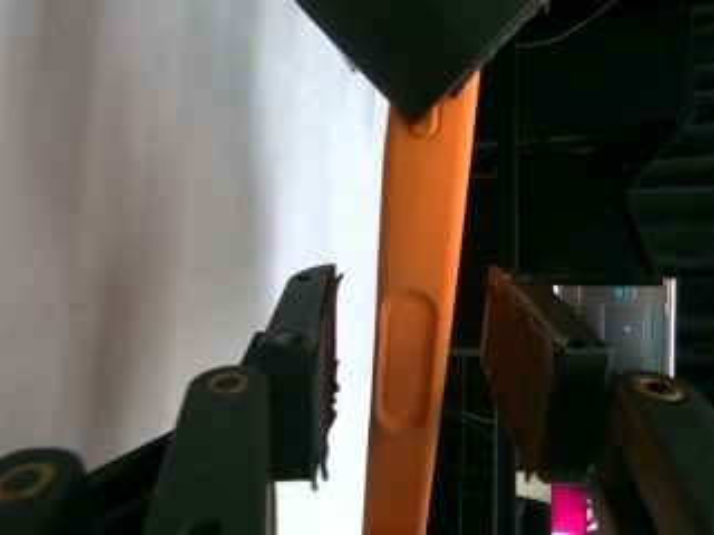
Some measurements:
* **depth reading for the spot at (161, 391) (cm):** 15.3
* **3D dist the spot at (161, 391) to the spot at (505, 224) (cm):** 102.4
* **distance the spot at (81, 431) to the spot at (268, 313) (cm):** 9.9
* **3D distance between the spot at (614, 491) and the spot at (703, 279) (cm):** 211.0
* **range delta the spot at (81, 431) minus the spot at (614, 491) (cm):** 5.7
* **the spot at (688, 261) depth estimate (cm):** 177.6
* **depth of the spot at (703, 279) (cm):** 176.8
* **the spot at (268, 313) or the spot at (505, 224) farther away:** spot at (505, 224)
